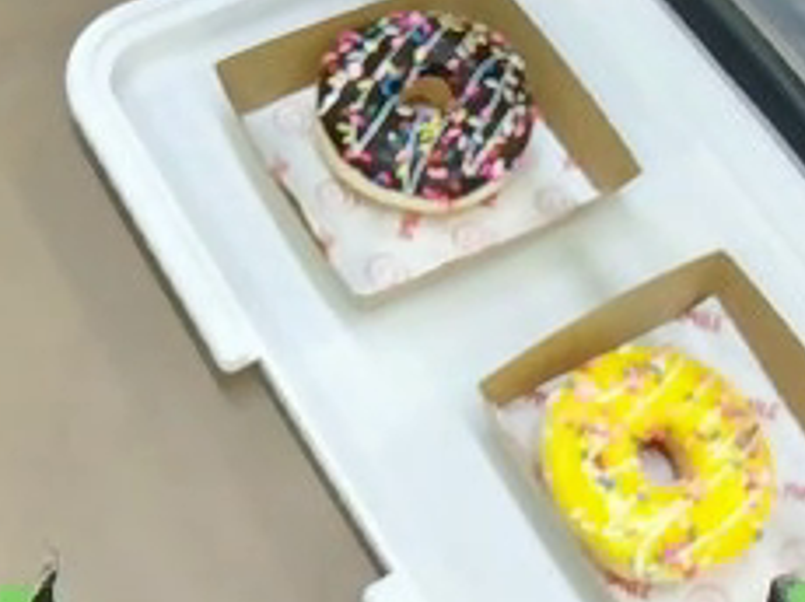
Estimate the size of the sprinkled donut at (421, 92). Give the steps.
Real size ≈ 9.0 cm
Opposite edges: (320, 112), (533, 112)
Apparent size = 533 - 320 = 213 px
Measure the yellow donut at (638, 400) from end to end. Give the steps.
Real size ≈ 8.7 cm
Opposite edges: (612, 355), (703, 568)
Apparent size = √((703 - 612)² + (568 - 355)²) = 232 px
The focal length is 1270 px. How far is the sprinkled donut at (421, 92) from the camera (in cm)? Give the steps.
Depth = focal length · real size / apparent size = 1270 · 9.0 / 213 = 53.7 cm
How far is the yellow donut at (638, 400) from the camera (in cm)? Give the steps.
Depth = focal length · real size / apparent size = 1270 · 8.7 / 232 = 47.6 cm
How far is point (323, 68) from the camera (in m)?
0.54
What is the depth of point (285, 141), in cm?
54.3
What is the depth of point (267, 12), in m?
0.57
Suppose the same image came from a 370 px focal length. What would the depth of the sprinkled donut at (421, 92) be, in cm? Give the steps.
Depth = focal length · real size / apparent size = 370 · 9.0 / 213 = 15.6 cm
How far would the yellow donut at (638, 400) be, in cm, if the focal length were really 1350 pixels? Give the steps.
Depth = focal length · real size / apparent size = 1350 · 8.7 / 232 = 50.6 cm
